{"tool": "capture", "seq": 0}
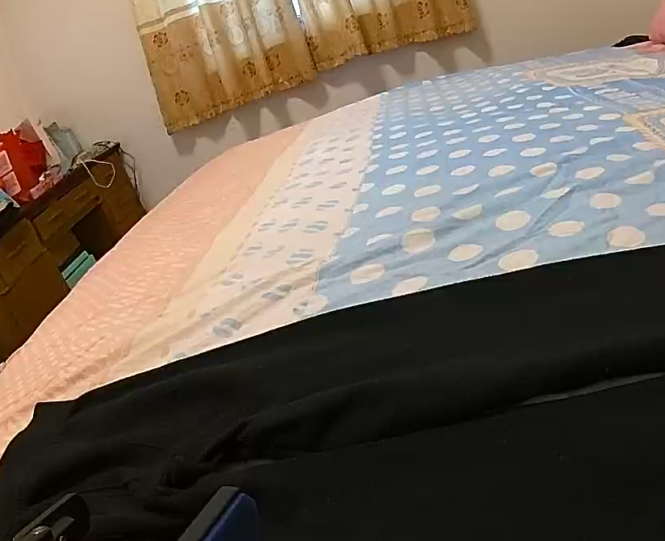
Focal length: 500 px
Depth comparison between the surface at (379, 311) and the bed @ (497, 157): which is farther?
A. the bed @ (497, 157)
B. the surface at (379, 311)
A.
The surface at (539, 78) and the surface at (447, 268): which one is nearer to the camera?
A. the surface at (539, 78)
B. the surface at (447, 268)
B.
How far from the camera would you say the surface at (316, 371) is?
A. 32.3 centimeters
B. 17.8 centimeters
A.
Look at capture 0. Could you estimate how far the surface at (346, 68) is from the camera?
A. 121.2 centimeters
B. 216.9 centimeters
B.
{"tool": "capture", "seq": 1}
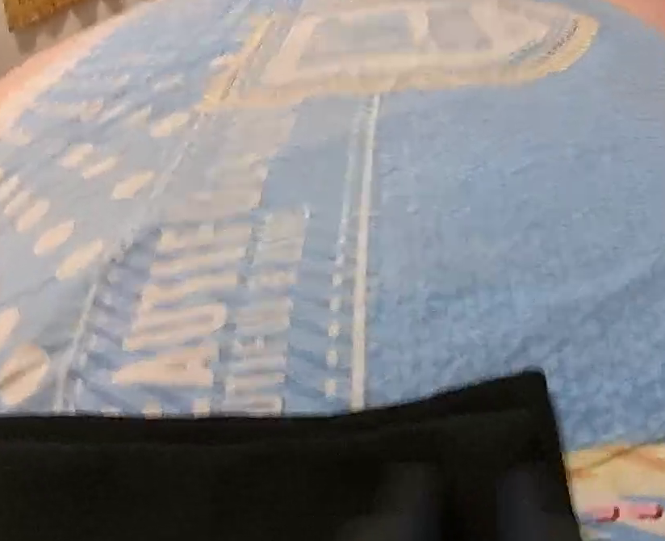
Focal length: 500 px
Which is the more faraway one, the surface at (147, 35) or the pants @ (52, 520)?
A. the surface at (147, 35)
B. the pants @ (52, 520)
A.
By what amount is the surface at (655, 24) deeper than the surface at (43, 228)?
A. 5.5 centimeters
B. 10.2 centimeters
B.
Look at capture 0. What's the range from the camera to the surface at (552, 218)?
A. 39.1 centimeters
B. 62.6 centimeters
A.
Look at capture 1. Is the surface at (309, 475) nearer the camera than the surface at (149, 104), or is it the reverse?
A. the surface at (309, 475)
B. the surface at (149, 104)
A.
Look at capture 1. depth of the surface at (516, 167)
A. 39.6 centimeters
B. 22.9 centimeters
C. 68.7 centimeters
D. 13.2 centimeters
B.
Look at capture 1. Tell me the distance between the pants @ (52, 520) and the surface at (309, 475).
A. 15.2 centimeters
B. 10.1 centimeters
B.
